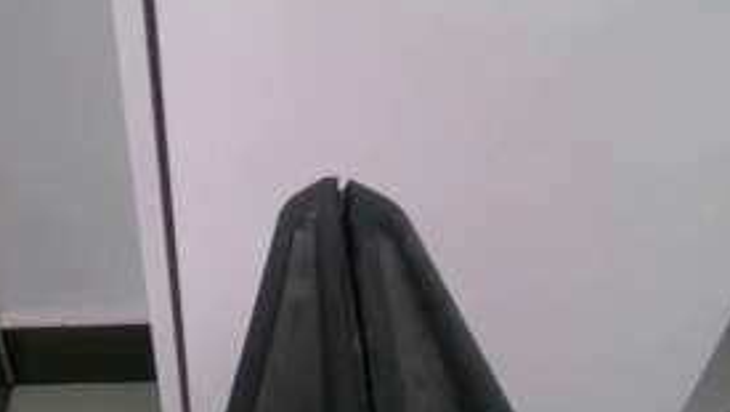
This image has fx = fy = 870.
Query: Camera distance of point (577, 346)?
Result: Approximately 391 mm
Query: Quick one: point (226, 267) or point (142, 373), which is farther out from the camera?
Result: Point (142, 373)
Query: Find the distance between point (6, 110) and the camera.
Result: Approximately 579 mm
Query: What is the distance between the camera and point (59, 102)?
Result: Approximately 580 mm
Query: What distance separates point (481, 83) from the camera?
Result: Approximately 298 mm
